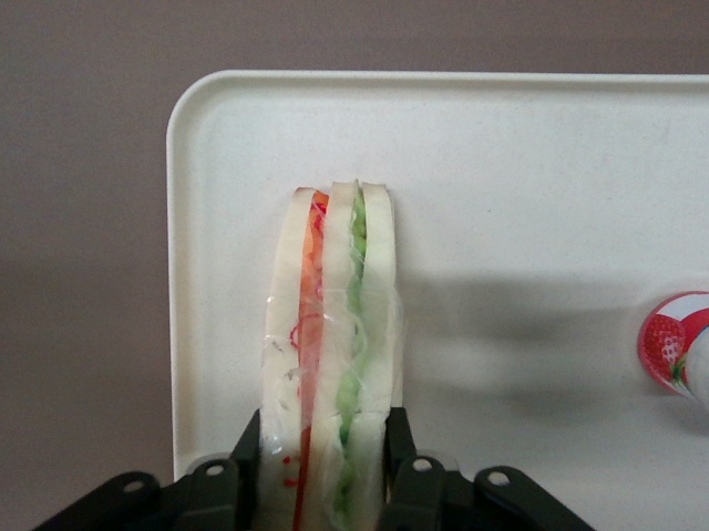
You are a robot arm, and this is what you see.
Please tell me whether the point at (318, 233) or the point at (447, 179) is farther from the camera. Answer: the point at (447, 179)
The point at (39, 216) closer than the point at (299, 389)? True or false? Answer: false
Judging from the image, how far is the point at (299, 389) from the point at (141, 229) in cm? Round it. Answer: 14 cm
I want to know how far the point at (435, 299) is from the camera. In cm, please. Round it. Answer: 21 cm
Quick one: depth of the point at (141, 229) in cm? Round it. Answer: 23 cm
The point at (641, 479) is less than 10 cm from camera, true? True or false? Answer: false
